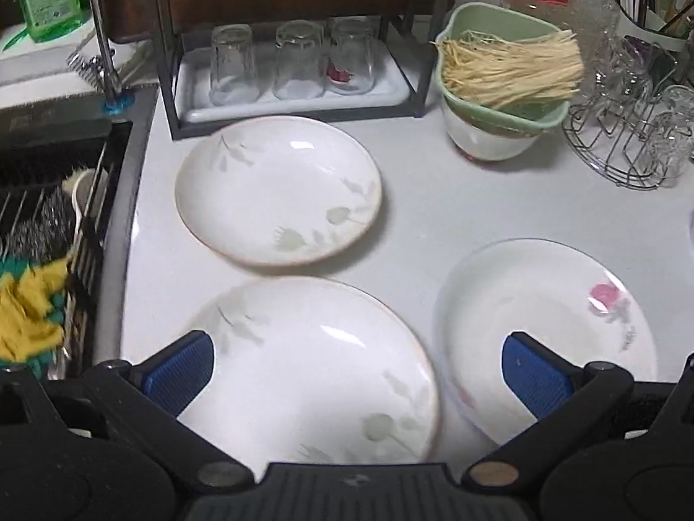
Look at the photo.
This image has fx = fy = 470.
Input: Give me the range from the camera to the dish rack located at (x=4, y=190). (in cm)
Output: 48.5 cm
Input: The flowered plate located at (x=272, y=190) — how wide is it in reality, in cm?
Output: 18.4 cm
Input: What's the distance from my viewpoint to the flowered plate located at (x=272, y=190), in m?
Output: 0.435 m
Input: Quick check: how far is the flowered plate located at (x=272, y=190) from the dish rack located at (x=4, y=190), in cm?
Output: 39.6 cm
